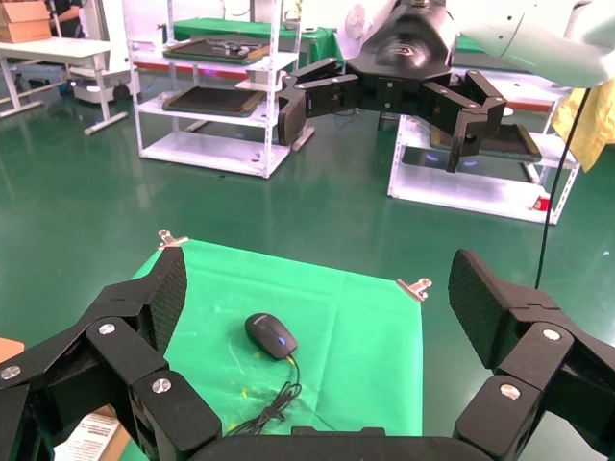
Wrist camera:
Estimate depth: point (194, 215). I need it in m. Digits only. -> 2.23
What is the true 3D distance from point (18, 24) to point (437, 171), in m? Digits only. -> 3.06
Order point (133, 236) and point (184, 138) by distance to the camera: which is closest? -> point (133, 236)
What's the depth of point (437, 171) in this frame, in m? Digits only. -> 2.78
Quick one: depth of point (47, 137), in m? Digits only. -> 2.96
